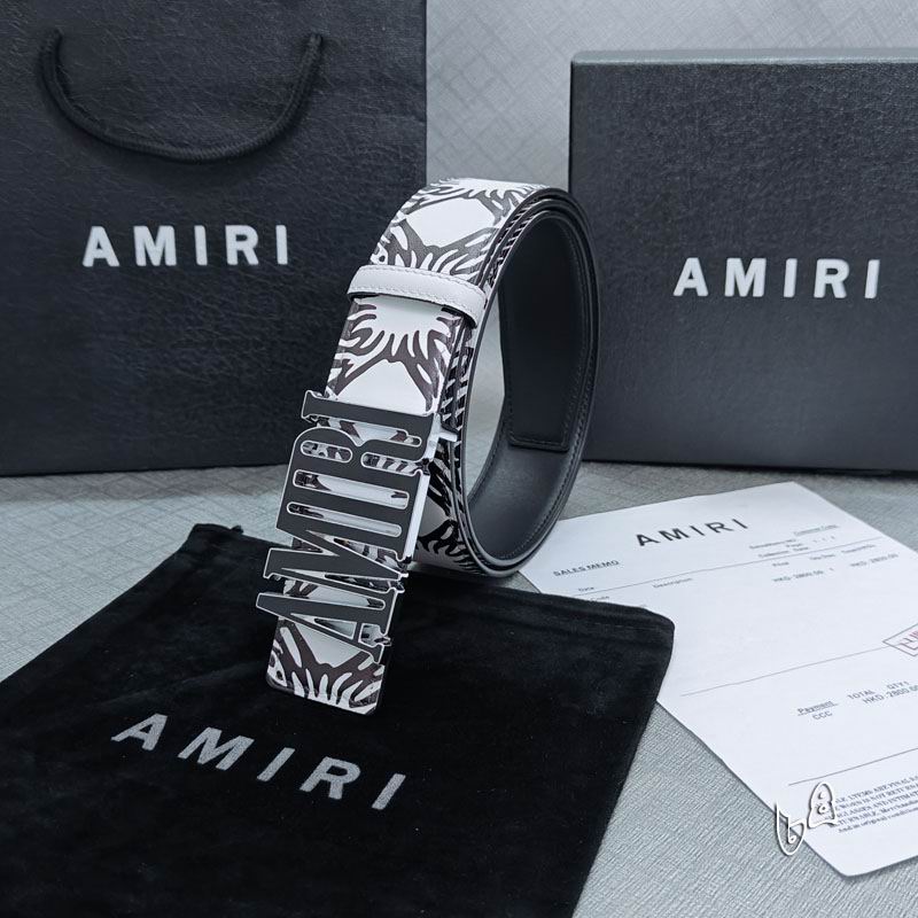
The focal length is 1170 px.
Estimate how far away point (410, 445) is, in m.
0.410
